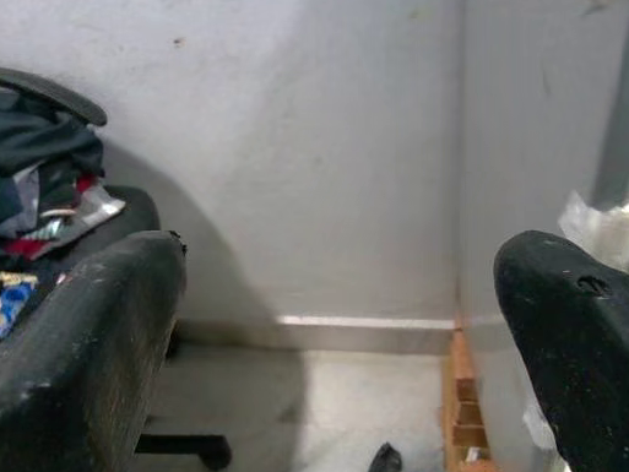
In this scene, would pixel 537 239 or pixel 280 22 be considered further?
pixel 280 22

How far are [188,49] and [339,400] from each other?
0.662 metres

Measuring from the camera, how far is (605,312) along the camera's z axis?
2.66 inches

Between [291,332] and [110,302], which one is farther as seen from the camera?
[291,332]

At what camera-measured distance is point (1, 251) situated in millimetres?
559

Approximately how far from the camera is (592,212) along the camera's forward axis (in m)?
0.267

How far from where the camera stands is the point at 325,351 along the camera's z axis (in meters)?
1.024

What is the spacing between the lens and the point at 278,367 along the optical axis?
101.5cm

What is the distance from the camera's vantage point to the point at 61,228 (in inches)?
25.05

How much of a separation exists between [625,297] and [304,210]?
77.9 cm

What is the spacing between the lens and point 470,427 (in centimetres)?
76.1

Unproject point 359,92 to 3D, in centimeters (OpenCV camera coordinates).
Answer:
(6.4, -20.5, 71.1)

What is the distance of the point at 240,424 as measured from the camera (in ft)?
3.046

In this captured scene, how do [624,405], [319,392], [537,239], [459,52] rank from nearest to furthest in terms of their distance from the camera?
1. [624,405]
2. [537,239]
3. [459,52]
4. [319,392]

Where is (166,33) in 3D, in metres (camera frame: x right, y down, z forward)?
(-0.211, -0.287, 0.700)

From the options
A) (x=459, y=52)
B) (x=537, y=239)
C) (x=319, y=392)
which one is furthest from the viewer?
(x=319, y=392)

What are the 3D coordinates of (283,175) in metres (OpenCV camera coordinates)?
(-0.051, -0.097, 0.813)

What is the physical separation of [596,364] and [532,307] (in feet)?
0.060

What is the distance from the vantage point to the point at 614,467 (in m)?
0.067

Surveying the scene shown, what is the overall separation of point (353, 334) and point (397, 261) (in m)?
0.195

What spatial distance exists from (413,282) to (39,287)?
1.957ft

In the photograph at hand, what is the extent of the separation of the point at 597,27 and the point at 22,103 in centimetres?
70.5

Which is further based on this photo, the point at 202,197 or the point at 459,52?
the point at 202,197
